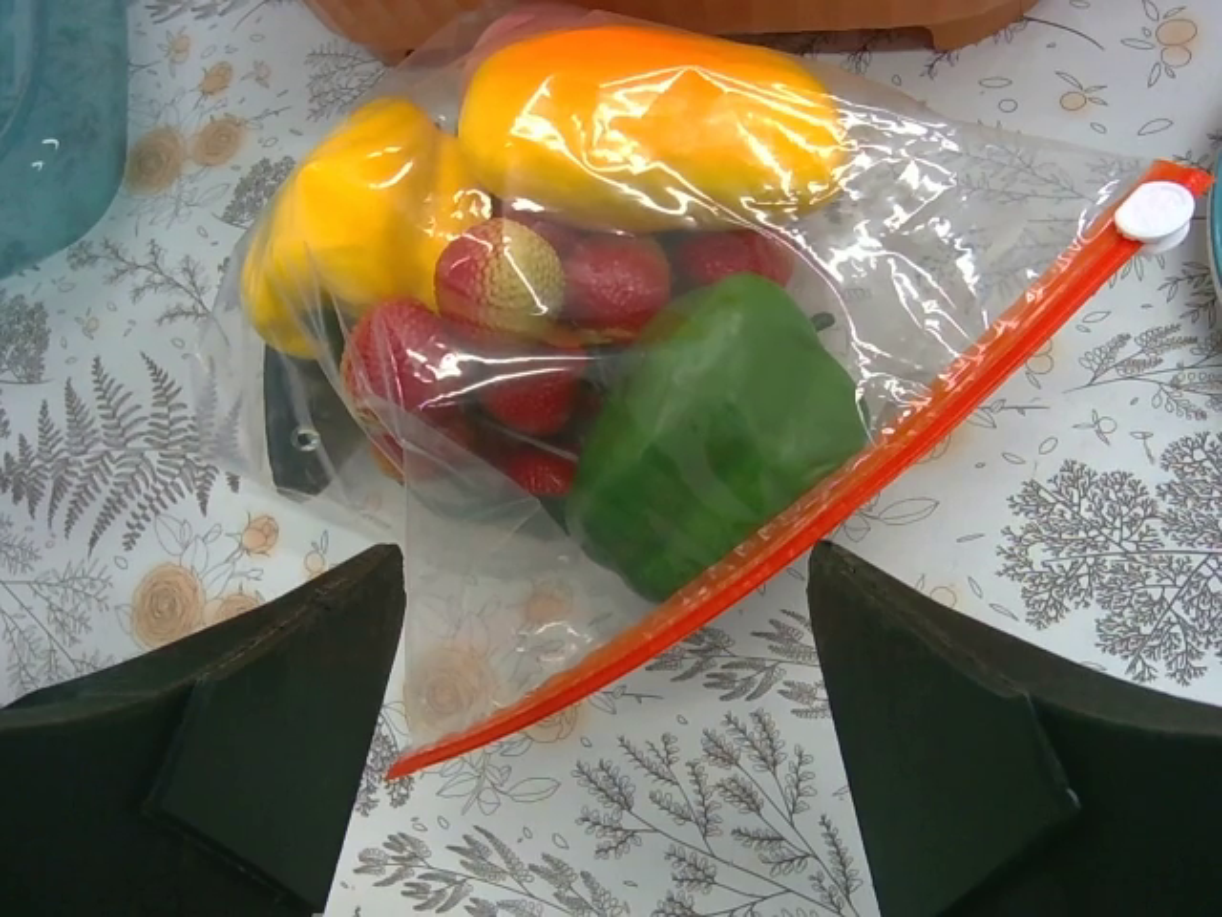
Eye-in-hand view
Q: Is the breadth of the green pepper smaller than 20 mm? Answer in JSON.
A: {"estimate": false}
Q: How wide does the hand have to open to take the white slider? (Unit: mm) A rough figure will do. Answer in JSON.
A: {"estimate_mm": 16}
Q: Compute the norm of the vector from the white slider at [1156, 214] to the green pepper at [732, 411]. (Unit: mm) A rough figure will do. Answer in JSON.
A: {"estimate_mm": 110}
